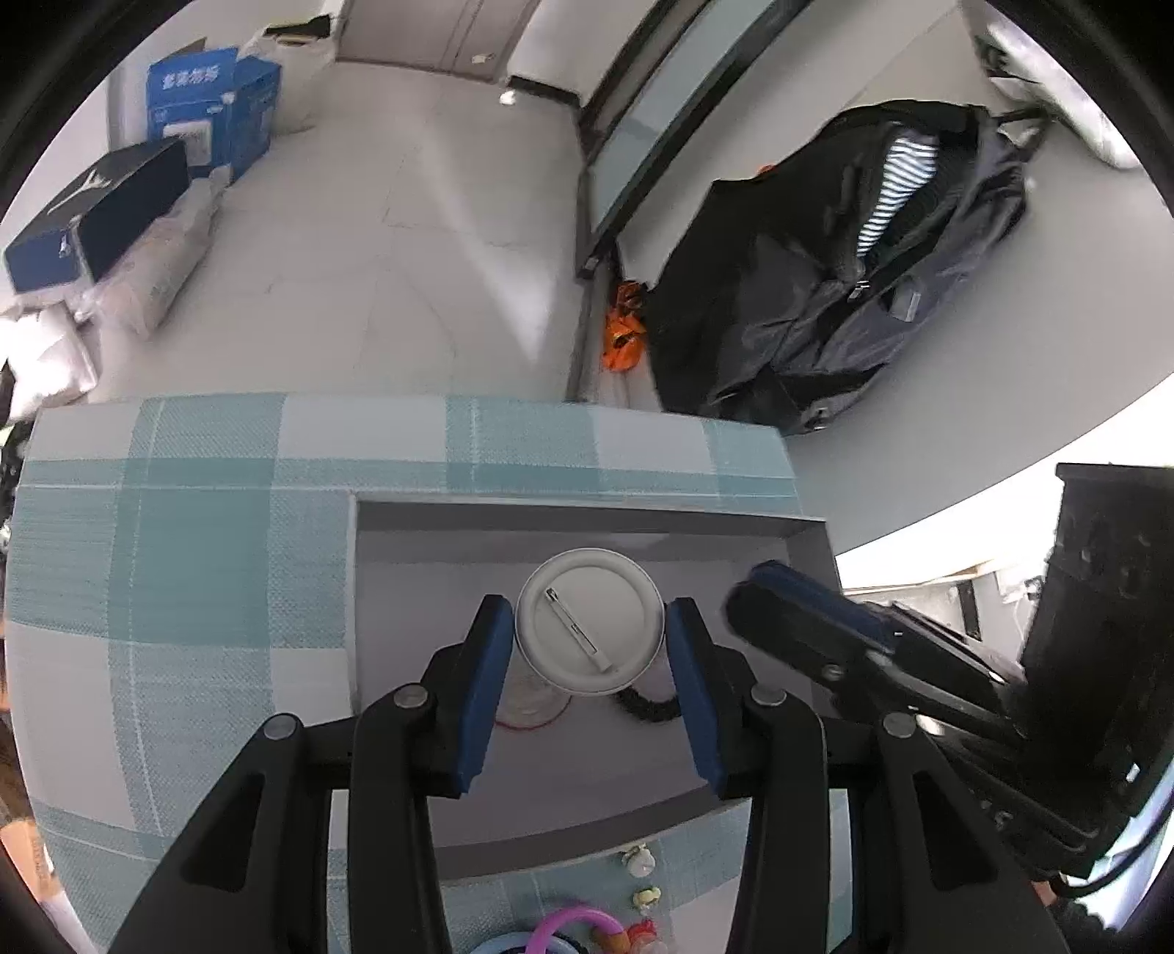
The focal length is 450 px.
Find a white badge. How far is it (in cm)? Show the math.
Position in the image: (587, 624)
Opposite edges: (589, 548), (589, 696)
Apparent size = 696 − 548 = 148 px
Physical size ≈ 4.1 cm
Depth = focal length × physical size ÷ apparent size = 450 × 4.1 ÷ 148 = 12.5 cm
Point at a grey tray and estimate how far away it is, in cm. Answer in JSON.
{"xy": [412, 543], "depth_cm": 13.3}
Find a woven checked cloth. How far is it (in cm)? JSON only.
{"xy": [205, 529], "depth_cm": 12.2}
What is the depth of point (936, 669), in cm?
11.3
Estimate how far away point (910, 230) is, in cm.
24.2
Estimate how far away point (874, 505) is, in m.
0.385
